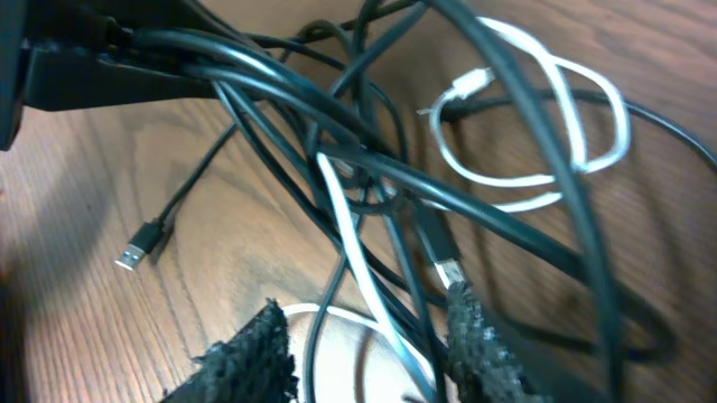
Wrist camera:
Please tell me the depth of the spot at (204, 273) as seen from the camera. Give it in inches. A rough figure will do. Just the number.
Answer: 9
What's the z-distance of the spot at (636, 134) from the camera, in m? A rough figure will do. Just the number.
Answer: 0.17
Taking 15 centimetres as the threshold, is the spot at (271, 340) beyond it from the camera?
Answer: nope
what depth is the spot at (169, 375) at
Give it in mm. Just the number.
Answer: 197
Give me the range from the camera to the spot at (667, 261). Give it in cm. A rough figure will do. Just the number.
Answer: 14
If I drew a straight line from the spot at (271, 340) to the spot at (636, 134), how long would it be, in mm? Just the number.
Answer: 180
